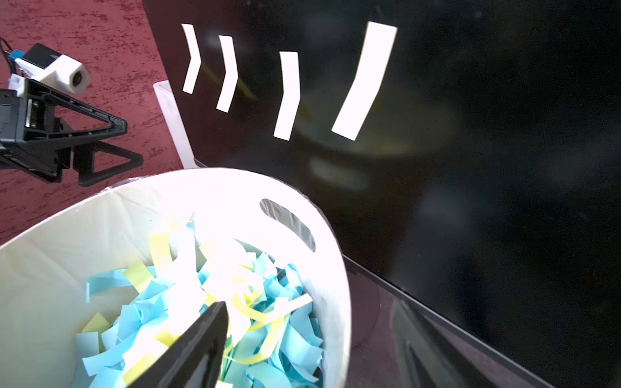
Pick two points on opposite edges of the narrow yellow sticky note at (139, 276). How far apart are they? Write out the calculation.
Actual size ≈ 2.9 cm
Opposite edges: (130, 266), (147, 285)
Size in pixels = √((147 − 130)² + (285 − 266)²) = 25 px
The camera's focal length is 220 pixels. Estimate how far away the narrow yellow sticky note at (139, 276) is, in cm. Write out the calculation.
Distance from the camera = focal length × actual size ÷ size in pixels = 220 × 2.9 ÷ 25 = 25.5 cm
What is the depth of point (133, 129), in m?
0.609
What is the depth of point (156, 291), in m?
0.249
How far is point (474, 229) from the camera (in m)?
0.176
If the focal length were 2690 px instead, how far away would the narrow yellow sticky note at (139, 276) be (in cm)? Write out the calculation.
Distance from the camera = focal length × actual size ÷ size in pixels = 2690 × 2.9 ÷ 25 = 312.0 cm
